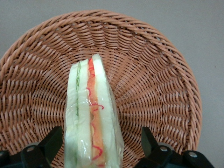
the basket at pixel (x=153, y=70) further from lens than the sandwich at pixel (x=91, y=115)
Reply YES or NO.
YES
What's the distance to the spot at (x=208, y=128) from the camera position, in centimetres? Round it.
25
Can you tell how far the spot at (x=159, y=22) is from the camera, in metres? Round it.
0.23
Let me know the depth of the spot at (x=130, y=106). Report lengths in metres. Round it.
0.22
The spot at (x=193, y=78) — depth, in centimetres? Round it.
18
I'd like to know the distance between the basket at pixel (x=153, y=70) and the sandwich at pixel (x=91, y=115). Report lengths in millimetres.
127
